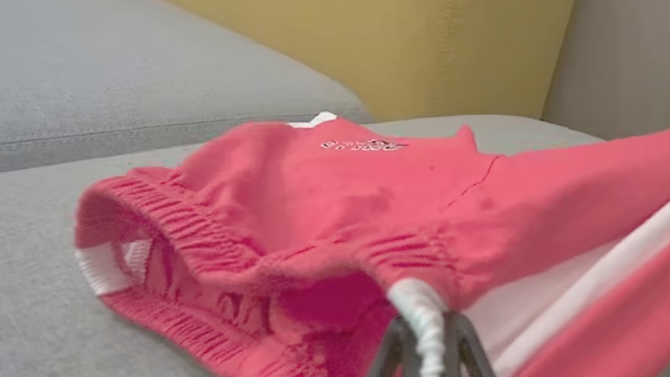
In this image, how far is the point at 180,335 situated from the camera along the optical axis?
19.6cm

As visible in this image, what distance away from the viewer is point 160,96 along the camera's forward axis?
0.598 m

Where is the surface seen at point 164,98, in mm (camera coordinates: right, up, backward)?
(-168, 87, -600)

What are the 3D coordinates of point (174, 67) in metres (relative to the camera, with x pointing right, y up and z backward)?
(-0.172, 0.129, -0.657)

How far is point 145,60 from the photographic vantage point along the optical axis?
0.655 m

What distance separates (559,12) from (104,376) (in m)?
0.843

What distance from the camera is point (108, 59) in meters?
0.641

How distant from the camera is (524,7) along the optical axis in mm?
776

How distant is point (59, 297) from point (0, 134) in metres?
0.337

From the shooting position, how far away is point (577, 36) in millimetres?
896

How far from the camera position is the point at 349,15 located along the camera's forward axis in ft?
2.781

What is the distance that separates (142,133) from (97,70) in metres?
0.097

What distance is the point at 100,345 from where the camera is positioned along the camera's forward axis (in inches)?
7.91

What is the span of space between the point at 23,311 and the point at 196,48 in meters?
0.581

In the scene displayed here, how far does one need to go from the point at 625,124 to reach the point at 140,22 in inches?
29.51

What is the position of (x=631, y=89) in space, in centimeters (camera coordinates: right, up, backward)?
(47.7, 16.5, -83.7)

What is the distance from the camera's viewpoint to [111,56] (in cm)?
65.4

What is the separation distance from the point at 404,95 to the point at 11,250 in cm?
61.2
